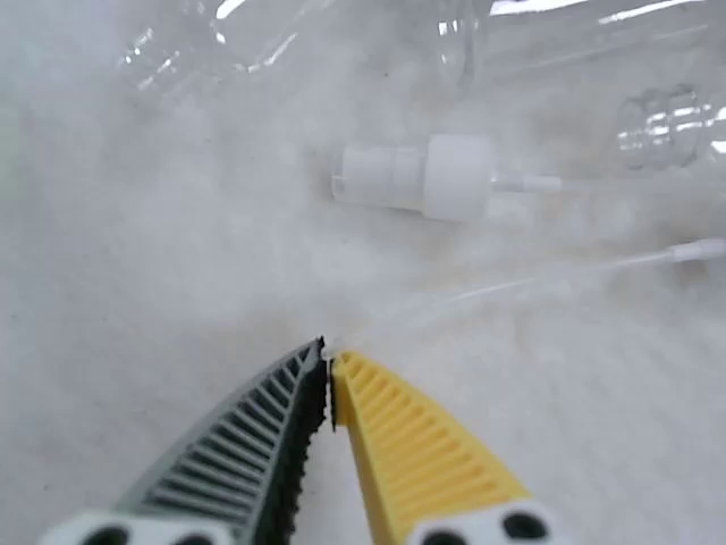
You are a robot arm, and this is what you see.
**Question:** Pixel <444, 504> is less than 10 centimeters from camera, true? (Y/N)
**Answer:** Y

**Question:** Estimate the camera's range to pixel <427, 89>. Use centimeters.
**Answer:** 14.8 centimeters

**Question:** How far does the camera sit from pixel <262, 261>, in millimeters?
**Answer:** 147 millimeters

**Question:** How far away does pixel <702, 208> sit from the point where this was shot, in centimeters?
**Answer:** 13.8 centimeters

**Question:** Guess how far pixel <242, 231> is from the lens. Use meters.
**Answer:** 0.149 meters

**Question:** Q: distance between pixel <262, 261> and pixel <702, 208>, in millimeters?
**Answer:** 121 millimeters

